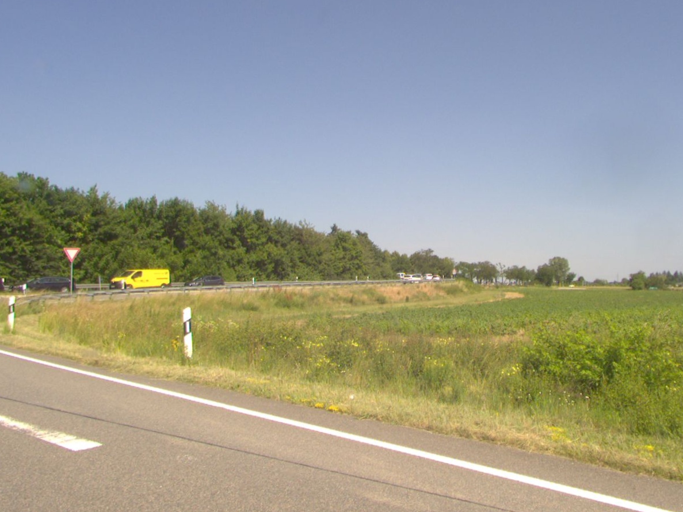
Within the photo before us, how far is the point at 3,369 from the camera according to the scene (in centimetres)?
962

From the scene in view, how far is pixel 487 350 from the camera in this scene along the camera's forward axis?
997cm

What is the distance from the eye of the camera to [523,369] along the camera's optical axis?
9565 millimetres

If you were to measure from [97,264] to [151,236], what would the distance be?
10514 mm

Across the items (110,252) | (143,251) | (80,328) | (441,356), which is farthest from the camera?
(143,251)

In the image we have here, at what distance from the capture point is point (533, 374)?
879 centimetres

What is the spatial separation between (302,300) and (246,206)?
89.2 feet

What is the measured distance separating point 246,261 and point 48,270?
951 inches

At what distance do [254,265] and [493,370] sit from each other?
64430 millimetres

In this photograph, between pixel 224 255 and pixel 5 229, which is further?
pixel 224 255

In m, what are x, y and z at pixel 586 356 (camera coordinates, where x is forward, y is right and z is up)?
(8.23, 3.68, -1.45)

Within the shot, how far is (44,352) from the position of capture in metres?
12.1

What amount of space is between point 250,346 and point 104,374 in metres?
4.95

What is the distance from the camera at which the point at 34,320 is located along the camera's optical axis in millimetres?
23043

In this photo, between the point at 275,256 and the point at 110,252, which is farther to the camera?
the point at 275,256

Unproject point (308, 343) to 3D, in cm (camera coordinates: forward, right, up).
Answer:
(1272, -72, -190)

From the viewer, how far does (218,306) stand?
134 feet

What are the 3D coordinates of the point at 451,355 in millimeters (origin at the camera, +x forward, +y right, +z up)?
(10329, 2050, -1769)

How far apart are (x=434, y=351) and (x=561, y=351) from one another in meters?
2.27

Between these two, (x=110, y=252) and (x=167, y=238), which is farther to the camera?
(x=167, y=238)

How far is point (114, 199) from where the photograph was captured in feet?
203

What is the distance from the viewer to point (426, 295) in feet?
256

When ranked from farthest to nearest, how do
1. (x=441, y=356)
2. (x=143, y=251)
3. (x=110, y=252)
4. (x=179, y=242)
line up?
(x=179, y=242)
(x=143, y=251)
(x=110, y=252)
(x=441, y=356)
